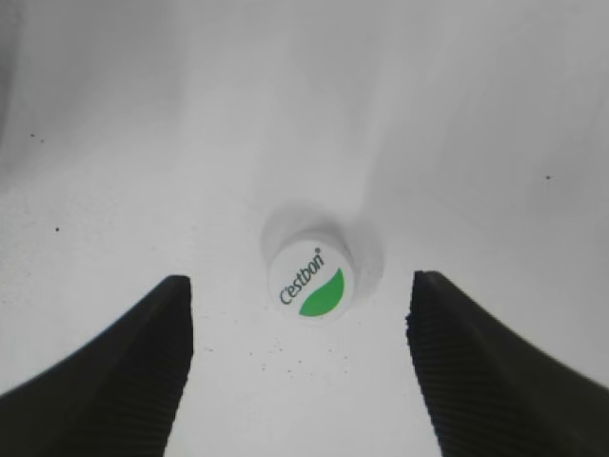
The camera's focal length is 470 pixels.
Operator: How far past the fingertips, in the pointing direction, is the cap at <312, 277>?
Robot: about 30 mm
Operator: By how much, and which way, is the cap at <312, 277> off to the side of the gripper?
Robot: right by 4 mm
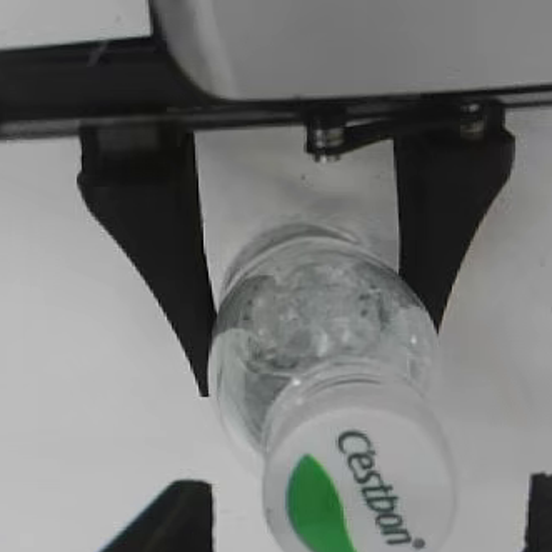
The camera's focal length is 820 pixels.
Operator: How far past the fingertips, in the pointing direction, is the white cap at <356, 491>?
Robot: about 9 mm
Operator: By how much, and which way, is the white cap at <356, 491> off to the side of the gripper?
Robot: left by 3 mm
